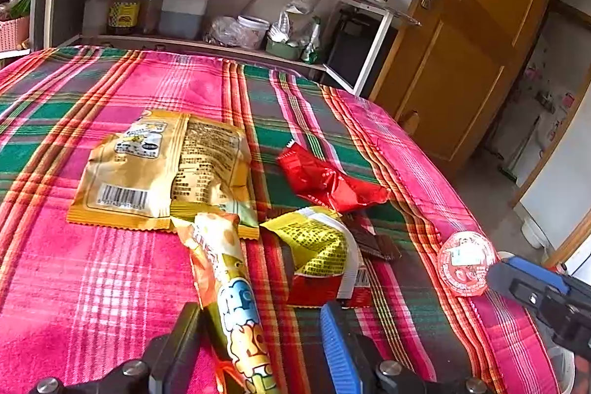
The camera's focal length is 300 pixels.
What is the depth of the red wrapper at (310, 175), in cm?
21.0
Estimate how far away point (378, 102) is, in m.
1.025
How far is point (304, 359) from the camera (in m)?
0.126
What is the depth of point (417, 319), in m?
0.159
